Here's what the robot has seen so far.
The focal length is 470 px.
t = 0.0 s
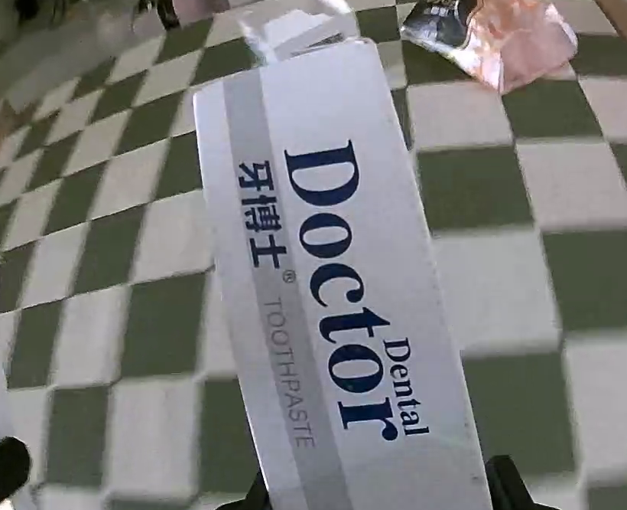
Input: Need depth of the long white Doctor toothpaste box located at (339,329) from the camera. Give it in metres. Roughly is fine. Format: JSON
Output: {"answer_m": 0.09}
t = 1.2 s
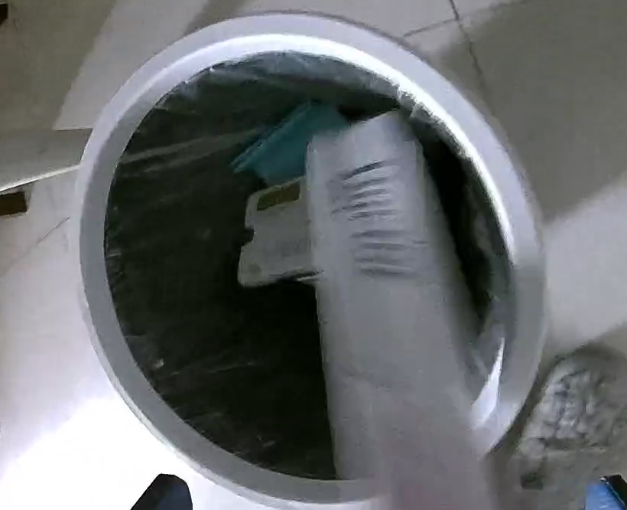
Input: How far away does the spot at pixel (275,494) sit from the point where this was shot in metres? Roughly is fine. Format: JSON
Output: {"answer_m": 0.23}
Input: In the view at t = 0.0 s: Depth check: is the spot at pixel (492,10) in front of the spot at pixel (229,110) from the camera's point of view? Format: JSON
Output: {"answer": false}
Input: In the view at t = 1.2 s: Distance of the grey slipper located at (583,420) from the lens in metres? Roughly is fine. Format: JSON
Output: {"answer_m": 0.35}
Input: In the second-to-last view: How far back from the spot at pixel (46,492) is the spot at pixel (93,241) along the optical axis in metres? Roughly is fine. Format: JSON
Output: {"answer_m": 0.11}
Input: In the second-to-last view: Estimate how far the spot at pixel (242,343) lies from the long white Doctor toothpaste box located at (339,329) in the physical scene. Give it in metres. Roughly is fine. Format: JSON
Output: {"answer_m": 0.02}
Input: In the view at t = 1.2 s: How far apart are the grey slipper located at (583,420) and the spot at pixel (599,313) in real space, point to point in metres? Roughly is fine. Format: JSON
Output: {"answer_m": 0.10}
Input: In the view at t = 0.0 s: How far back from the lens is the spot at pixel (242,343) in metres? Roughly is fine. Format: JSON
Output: {"answer_m": 0.10}
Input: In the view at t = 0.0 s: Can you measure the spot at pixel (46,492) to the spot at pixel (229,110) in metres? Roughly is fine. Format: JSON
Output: {"answer_m": 0.34}
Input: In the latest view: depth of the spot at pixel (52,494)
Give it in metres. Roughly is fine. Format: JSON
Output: {"answer_m": 0.88}
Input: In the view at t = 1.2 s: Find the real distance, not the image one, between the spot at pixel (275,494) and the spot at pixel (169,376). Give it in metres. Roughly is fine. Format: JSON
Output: {"answer_m": 0.10}
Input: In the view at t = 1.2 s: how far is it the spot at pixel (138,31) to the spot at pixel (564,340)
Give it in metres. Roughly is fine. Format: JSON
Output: {"answer_m": 0.59}
